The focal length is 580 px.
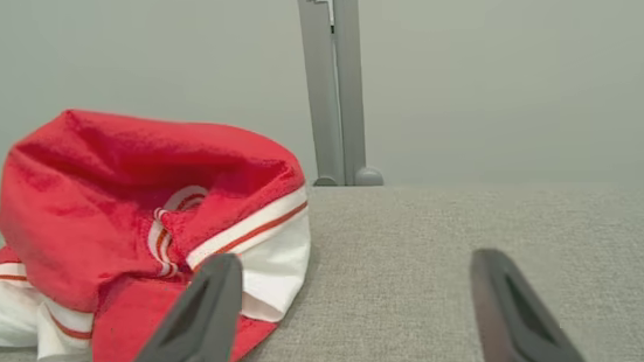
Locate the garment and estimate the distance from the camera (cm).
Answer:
(137, 215), 34.3 cm

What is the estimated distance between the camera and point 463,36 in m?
0.71

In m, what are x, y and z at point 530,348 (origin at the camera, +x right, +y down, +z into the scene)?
(0.031, 0.025, 0.084)

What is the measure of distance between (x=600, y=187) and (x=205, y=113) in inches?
20.67

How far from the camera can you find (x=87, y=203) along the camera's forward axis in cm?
31.5

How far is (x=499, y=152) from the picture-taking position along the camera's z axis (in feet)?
2.52

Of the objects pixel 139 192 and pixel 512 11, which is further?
pixel 512 11

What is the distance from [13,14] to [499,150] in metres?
0.66

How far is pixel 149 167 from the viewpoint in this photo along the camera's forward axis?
1.126 ft

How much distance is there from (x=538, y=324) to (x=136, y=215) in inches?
11.44

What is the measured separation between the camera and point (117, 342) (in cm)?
25.1

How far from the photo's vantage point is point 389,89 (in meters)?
0.76

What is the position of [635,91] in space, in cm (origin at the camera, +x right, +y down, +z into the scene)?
(38.4, -10.9, 70.6)

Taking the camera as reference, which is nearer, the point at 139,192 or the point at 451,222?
the point at 139,192

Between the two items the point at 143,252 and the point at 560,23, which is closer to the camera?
the point at 143,252

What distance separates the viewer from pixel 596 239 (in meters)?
0.36

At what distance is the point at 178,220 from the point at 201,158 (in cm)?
3.8

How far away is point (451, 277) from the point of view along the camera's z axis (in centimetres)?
33.1
